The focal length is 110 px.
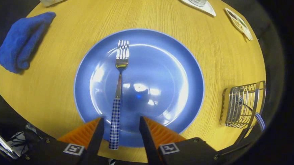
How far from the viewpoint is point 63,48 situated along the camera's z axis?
173 mm

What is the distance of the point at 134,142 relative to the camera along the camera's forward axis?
0.476 feet

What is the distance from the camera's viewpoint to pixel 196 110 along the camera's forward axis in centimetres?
16.3

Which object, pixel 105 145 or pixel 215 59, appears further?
pixel 215 59

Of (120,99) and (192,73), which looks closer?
(120,99)

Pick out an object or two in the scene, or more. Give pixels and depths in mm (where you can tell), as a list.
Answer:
- fork [118, 92]: 159 mm
- wooden table [56, 85]: 161 mm
- wire cutlery holder [241, 105]
- small patterned dish [238, 23]
- white coaster [209, 9]
- blue plate [174, 85]: 185 mm

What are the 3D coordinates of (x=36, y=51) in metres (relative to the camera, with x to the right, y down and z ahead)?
(-0.271, -0.088, 0.160)

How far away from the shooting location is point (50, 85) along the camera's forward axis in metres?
0.16

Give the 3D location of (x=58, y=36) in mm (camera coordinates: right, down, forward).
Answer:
(-202, -126, 174)

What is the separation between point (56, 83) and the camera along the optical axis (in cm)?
16.2

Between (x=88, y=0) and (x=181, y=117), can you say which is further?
(x=88, y=0)

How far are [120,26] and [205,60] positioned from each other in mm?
198

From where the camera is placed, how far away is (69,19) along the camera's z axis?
184mm

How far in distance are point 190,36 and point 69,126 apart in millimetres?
329

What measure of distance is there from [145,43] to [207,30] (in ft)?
0.61

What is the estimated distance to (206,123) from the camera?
0.627 feet

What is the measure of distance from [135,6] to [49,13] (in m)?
0.24

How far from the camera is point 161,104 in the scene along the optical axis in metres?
0.18
